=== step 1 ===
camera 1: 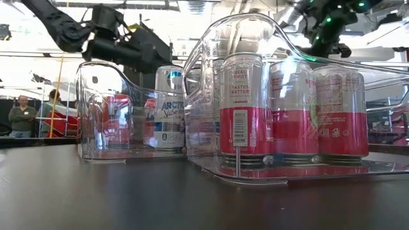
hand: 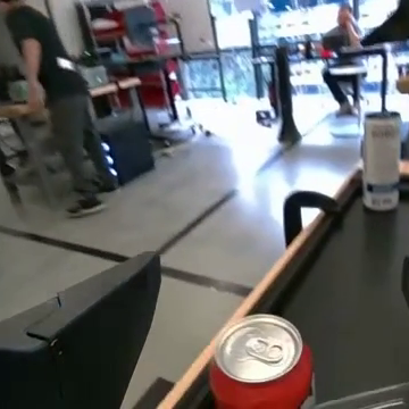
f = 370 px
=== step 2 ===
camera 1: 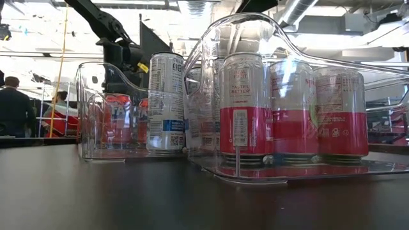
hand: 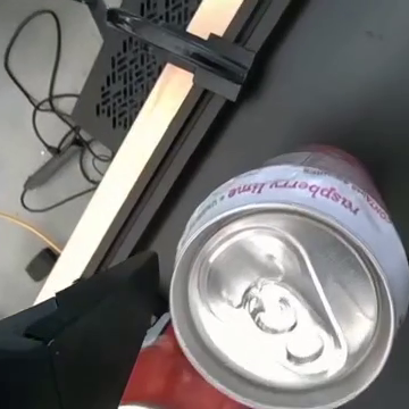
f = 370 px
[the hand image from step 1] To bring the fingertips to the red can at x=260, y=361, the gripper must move 4mm left, 105mm down and 78mm forward.
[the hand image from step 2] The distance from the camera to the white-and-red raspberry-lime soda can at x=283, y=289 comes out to 83mm.
